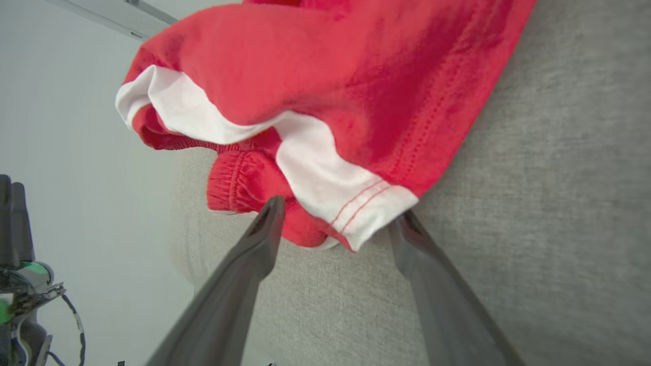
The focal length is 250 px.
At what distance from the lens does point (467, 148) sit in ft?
0.328

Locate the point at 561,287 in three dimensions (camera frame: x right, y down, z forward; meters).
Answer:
(0.075, 0.034, 0.076)

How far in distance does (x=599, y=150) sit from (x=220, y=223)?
27.8 centimetres

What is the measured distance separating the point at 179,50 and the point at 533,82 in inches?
7.23

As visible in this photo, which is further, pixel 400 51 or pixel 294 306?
pixel 294 306

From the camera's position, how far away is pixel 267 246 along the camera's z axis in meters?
0.087

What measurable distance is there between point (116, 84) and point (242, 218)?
968mm

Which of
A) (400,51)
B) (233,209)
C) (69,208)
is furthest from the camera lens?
(69,208)

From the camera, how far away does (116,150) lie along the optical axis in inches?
34.22

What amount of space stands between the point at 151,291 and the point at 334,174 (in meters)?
0.976

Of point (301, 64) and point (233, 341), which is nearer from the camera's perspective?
point (233, 341)

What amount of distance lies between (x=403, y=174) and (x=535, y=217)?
0.045m

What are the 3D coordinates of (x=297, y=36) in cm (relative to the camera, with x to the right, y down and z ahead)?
(-1.2, -6.1, 10.4)

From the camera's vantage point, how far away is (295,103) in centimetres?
10.6

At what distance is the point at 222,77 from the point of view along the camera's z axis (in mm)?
129

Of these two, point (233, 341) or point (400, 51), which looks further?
point (400, 51)

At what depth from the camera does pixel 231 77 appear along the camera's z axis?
126 mm

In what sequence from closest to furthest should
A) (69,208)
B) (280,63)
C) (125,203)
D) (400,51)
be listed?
(400,51) → (280,63) → (69,208) → (125,203)

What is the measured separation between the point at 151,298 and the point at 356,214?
3.252ft

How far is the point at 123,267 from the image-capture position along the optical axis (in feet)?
2.603

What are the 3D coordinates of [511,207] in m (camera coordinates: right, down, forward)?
(0.066, 0.009, 0.088)

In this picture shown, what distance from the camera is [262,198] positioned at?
0.477 ft

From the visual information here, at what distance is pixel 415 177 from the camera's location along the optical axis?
0.318 feet
